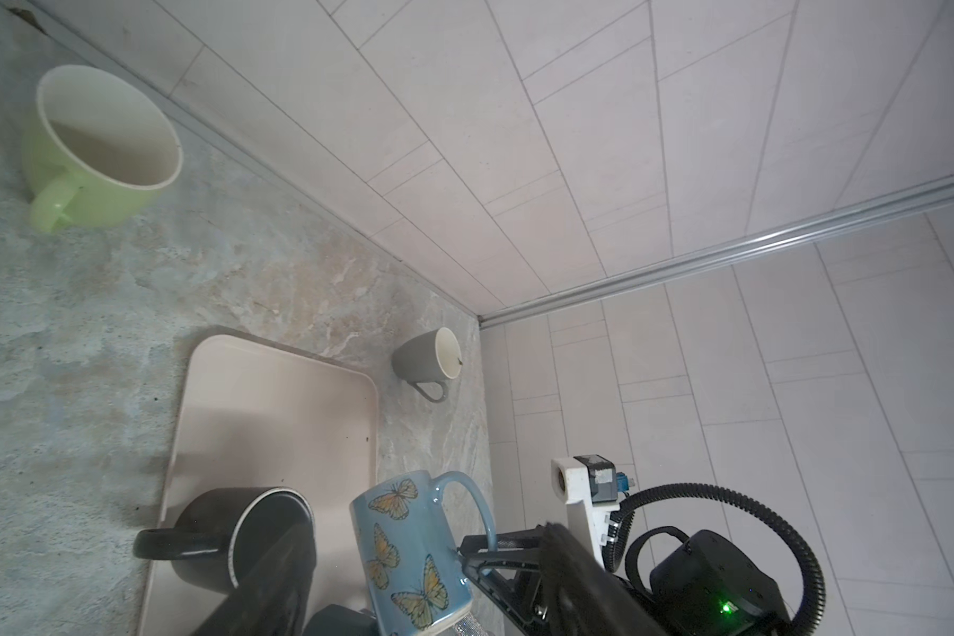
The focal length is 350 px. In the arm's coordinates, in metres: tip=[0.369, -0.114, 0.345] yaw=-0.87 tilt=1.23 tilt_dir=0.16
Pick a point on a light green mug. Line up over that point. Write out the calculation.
Light green mug: at (100, 144)
Going straight down, the gripper lands at: (55, 540)
Gap right in the picture: about -0.079 m, after correcting for the viewing angle (in raw pixels, the point is right of the landing spot)
Gap up in the picture: about 0.274 m
Picture right, in the arm's axes = (cos(yaw), sin(yaw)) = (cos(-0.87), sin(-0.87)) = (0.645, -0.764)
Picture up, in the arm's axes = (-sin(yaw), cos(yaw)) = (0.764, 0.645)
Move = gap right * picture right + gap up * picture up = -0.079 * (0.645, -0.764) + 0.274 * (0.764, 0.645) = (0.158, 0.237) m
New position = tip + move = (0.369, -0.114) + (0.158, 0.237) = (0.527, 0.123) m
Distance to move = sqrt(0.158^2 + 0.237^2) = 0.285 m
Already lined up (within 0.02 m)? 0.285 >= 0.02, so no
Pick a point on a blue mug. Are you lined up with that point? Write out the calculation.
Blue mug: at (418, 584)
Going straight down, the gripper lands at: (55, 540)
Gap right in the picture: about 0.189 m
Gap up in the picture: about -0.032 m
Picture right, in the arm's axes = (cos(yaw), sin(yaw)) = (cos(-0.87), sin(-0.87)) = (0.645, -0.764)
Picture up, in the arm's axes = (-sin(yaw), cos(yaw)) = (0.764, 0.645)
Move = gap right * picture right + gap up * picture up = 0.189 * (0.645, -0.764) + (-0.032) * (0.764, 0.645) = (0.097, -0.165) m
New position = tip + move = (0.369, -0.114) + (0.097, -0.165) = (0.466, -0.279) m
Distance to move = sqrt(0.097^2 + (-0.165)^2) = 0.191 m
Lined up (within 0.02 m)? 0.191 >= 0.02, so no
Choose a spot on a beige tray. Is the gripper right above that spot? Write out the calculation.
Beige tray: at (277, 422)
Going straight down, the gripper lands at: (55, 540)
Gap right in the picture: about 0.159 m
Gap up in the picture: about 0.114 m
Picture right, in the arm's axes = (cos(yaw), sin(yaw)) = (cos(-0.87), sin(-0.87)) = (0.645, -0.764)
Picture up, in the arm's axes = (-sin(yaw), cos(yaw)) = (0.764, 0.645)
Move = gap right * picture right + gap up * picture up = 0.159 * (0.645, -0.764) + 0.114 * (0.764, 0.645) = (0.190, -0.048) m
New position = tip + move = (0.369, -0.114) + (0.190, -0.048) = (0.559, -0.162) m
Distance to move = sqrt(0.190^2 + (-0.048)^2) = 0.196 m
Lined up (within 0.02 m)? 0.196 >= 0.02, so no
